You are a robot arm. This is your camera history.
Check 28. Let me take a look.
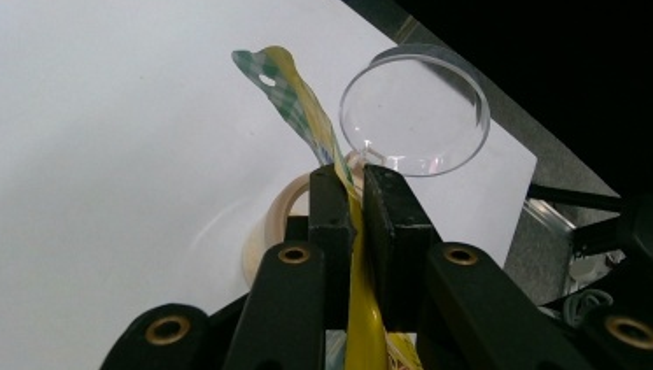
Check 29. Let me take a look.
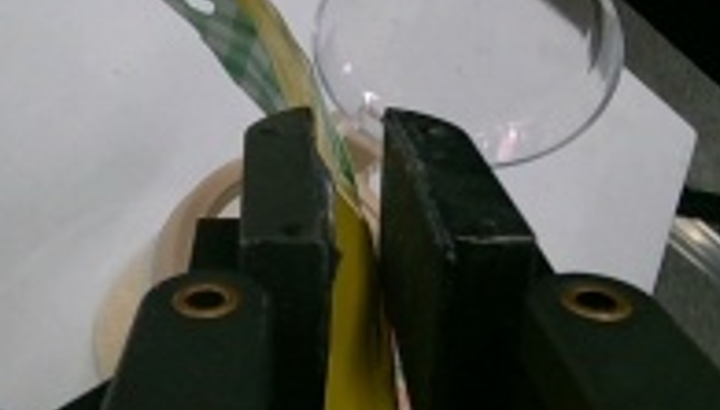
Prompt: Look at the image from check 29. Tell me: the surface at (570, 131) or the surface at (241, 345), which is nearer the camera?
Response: the surface at (241, 345)

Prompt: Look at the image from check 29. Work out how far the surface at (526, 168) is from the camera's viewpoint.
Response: 0.420 metres

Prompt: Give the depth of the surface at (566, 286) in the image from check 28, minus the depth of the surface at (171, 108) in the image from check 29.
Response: 1.017 metres

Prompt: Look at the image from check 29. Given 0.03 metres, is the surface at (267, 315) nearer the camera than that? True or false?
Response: false

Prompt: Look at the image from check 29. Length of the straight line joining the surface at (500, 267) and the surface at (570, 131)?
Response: 0.150 metres

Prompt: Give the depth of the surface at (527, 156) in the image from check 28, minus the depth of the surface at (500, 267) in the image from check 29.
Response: 0.377 metres

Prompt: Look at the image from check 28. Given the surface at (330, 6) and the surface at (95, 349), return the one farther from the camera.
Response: the surface at (330, 6)

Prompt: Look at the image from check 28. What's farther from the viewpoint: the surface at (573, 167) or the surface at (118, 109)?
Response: the surface at (573, 167)

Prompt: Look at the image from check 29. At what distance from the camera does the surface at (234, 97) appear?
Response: 0.350 metres

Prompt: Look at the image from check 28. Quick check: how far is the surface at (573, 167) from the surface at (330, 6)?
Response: 1.490 metres

